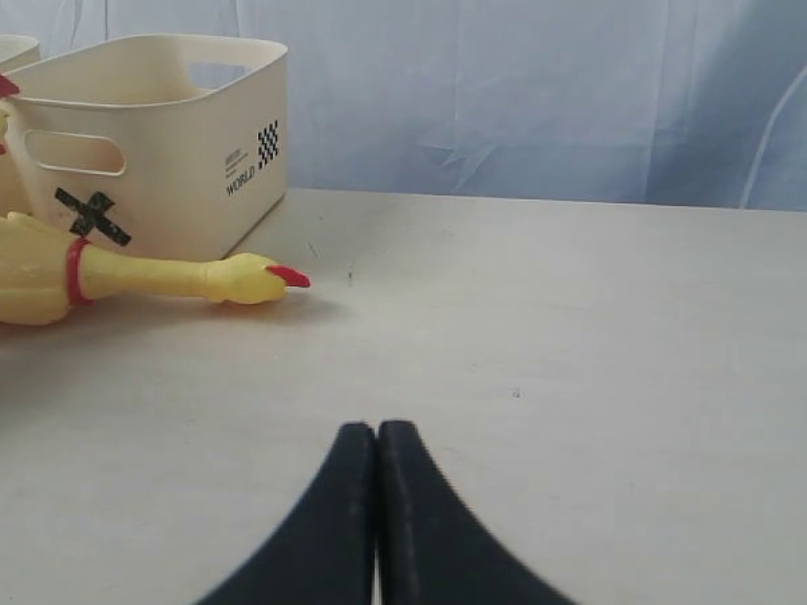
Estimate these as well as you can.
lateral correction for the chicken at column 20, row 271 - Left
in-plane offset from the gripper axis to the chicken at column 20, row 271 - Left 24 cm, down 7 cm
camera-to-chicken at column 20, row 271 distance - 45 cm
